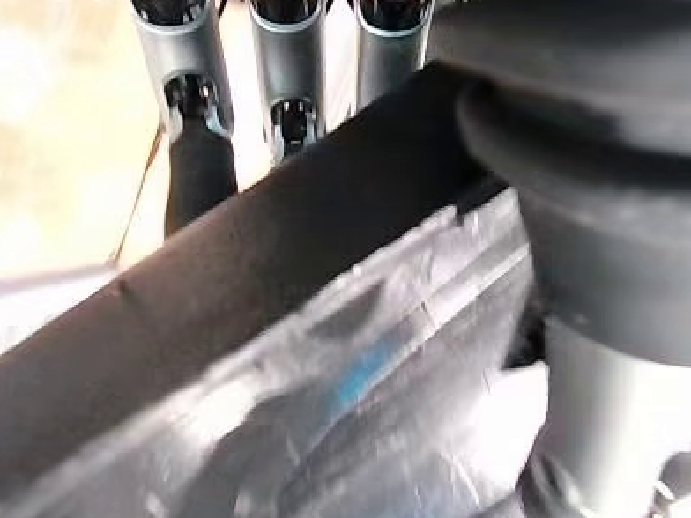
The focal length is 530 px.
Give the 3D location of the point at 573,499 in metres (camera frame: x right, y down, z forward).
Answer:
(0.044, 0.046, 0.107)

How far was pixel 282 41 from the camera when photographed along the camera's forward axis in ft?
0.43

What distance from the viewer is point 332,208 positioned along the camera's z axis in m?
0.09

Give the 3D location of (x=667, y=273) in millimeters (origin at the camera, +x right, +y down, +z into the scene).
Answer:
(38, 2, 62)

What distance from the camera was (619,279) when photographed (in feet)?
0.22

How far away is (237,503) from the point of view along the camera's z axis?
0.12 m

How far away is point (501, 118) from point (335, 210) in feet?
0.11

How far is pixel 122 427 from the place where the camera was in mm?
85

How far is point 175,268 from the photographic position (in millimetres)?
95

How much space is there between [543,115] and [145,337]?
2.79 inches

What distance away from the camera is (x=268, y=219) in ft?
0.31

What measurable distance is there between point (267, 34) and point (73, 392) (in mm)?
91

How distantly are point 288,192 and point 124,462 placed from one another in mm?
51

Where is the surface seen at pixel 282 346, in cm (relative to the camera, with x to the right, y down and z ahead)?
(-1.1, 1.5, 9.2)

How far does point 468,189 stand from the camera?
0.09m

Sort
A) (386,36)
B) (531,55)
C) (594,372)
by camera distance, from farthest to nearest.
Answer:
(386,36) > (594,372) > (531,55)

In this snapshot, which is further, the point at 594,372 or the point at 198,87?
the point at 198,87

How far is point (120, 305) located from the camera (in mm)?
95

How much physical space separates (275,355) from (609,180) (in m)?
0.06

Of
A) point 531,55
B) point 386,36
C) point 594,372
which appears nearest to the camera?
point 531,55

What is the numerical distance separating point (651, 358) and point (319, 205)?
0.06 metres

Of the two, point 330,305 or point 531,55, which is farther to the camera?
point 330,305

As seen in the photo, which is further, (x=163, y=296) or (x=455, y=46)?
(x=163, y=296)
